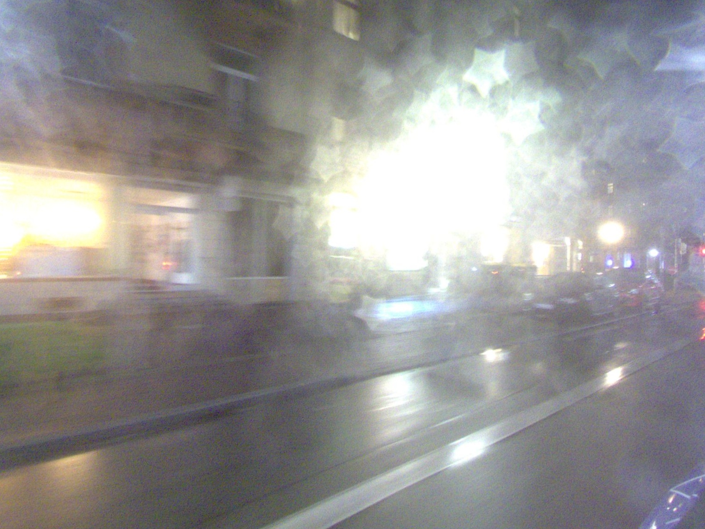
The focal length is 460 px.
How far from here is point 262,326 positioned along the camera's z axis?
368 inches

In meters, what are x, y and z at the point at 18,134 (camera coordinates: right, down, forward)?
(-6.58, -2.47, 8.57)

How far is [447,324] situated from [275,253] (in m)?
5.64

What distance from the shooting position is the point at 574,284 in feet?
44.5

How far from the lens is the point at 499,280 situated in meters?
20.3

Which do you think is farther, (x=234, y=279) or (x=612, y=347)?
(x=234, y=279)

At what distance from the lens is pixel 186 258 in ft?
44.1

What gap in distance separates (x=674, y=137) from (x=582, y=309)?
124 ft

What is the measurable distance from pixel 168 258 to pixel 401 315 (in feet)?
20.8

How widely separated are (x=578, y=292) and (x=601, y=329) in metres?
1.42

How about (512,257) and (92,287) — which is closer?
(92,287)

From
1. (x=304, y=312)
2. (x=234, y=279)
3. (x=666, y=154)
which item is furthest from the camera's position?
(x=666, y=154)

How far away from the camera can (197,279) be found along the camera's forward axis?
12615mm

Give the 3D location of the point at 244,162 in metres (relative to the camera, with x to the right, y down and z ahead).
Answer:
(-3.10, -2.82, 12.94)

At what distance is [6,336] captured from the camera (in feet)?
20.2

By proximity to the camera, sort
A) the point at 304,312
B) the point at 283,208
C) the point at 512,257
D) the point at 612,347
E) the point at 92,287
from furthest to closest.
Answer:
1. the point at 512,257
2. the point at 283,208
3. the point at 304,312
4. the point at 92,287
5. the point at 612,347

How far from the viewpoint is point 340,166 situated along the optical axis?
50.6ft

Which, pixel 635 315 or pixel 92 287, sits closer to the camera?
pixel 92 287

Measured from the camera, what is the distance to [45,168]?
998 cm

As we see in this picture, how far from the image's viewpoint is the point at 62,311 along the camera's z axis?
9.60 metres

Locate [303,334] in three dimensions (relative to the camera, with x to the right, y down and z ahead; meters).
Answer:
(-0.94, 1.30, 8.77)

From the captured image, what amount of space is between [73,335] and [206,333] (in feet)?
7.50

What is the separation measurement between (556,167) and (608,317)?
13.7 meters
